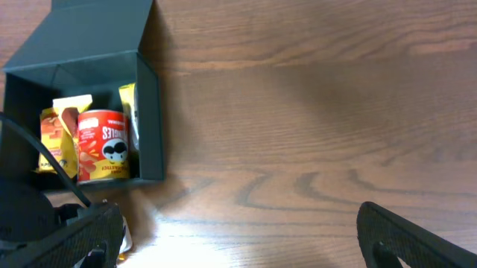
### which of the can and the lid does the camera see from farther away
The lid.

### Please, the length of the can? Say it as you would aloud.
Ten centimetres.

